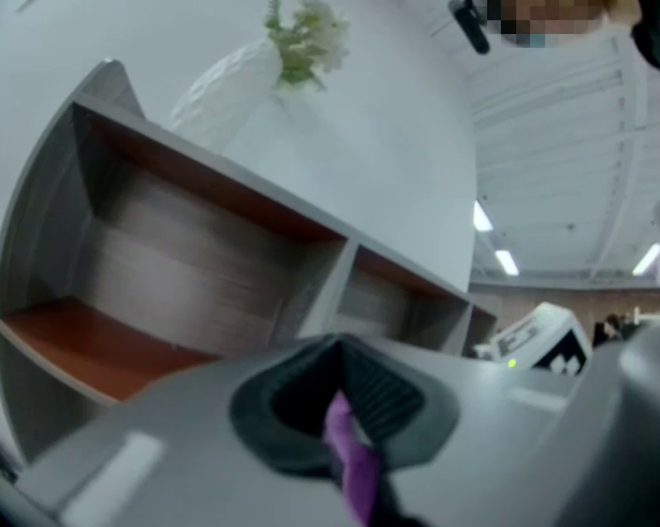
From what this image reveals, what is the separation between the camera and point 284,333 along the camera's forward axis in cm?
23.2

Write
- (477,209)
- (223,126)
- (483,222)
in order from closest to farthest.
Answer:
(223,126), (477,209), (483,222)

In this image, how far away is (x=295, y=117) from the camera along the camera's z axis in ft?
0.911

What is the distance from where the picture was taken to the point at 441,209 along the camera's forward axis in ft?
1.639

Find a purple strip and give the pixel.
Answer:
(355,464)

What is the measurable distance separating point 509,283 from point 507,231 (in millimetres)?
2515

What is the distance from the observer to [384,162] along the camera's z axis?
14.96 inches

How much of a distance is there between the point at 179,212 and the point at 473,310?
0.612 m

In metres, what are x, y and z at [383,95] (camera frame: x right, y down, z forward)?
(0.140, -0.445, 0.379)

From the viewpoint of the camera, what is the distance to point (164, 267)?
0.202 m

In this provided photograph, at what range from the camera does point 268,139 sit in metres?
0.259

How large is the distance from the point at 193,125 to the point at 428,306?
0.486 metres

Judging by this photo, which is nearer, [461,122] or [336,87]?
[336,87]

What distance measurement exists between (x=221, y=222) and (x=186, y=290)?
0.336 feet

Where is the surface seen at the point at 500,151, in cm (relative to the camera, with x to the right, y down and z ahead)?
(169.0, -105.7, 128.0)

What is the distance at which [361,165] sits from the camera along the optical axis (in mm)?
350

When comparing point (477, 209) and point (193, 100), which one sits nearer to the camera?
point (193, 100)

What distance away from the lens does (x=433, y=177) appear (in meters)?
0.481
